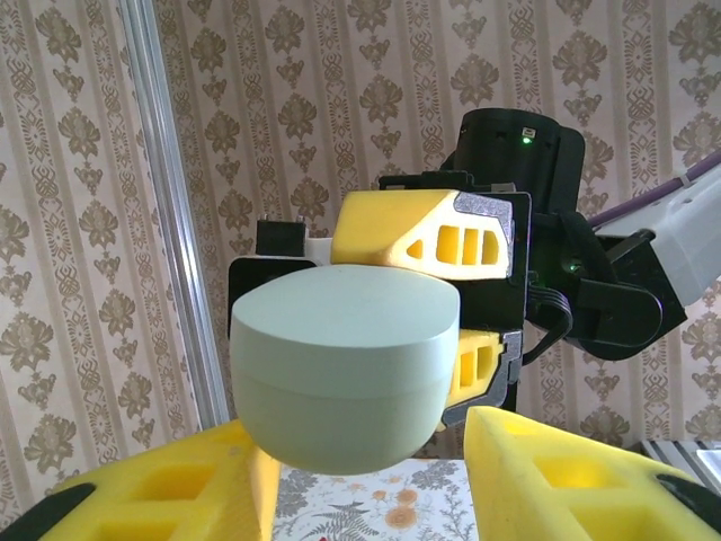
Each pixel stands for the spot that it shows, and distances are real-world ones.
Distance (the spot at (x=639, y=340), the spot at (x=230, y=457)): 9.4 in.
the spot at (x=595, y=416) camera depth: 26.0 in.
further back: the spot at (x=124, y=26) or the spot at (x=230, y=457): The spot at (x=124, y=26).
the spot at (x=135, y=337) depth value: 27.5 in.
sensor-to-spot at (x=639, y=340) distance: 9.4 in.
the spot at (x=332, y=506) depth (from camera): 23.7 in.
